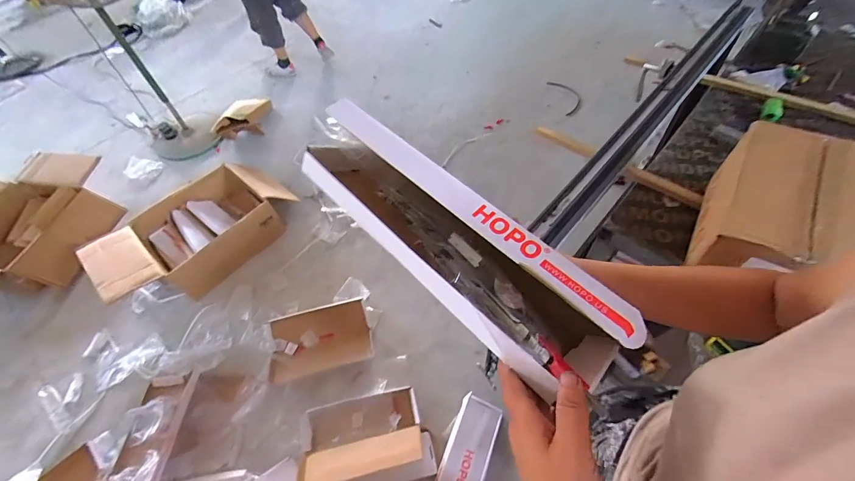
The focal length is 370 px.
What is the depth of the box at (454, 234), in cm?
39.3
